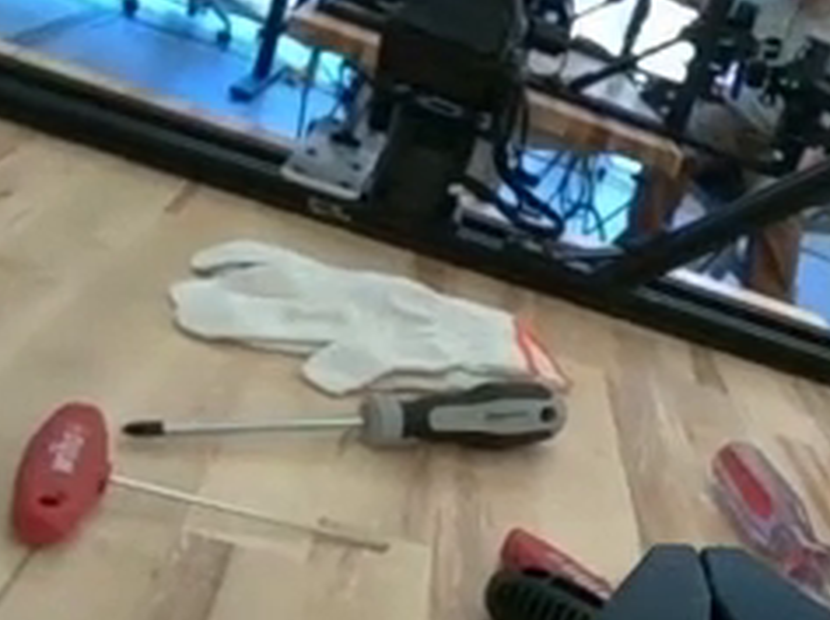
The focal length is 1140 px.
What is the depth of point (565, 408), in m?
0.515
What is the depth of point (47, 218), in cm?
48.4
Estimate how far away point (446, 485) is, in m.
0.416
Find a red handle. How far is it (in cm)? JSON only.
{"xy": [64, 457], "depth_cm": 33.4}
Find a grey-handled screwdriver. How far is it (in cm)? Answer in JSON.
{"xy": [492, 418], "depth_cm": 46.3}
